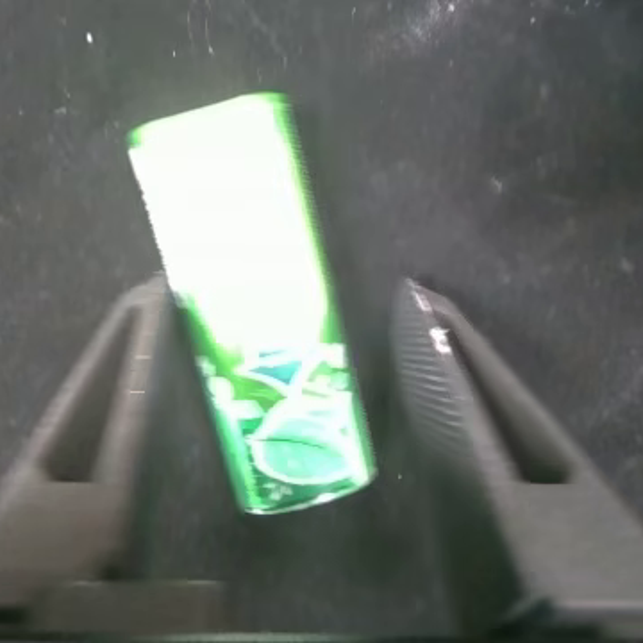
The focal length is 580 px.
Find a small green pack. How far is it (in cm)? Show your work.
Position in the image: (249, 293)
Endpoints: (202, 108), (314, 504)
Span in pixels = sqrt((314 - 202)^2 + (504 - 108)^2) = 412 px
Real span: about 7.7 cm
Distance = focal length * real span / span in pixels = 580 * 7.7 / 412 = 10.8 cm
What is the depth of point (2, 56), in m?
0.11
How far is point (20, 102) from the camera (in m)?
0.12
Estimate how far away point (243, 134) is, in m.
0.10
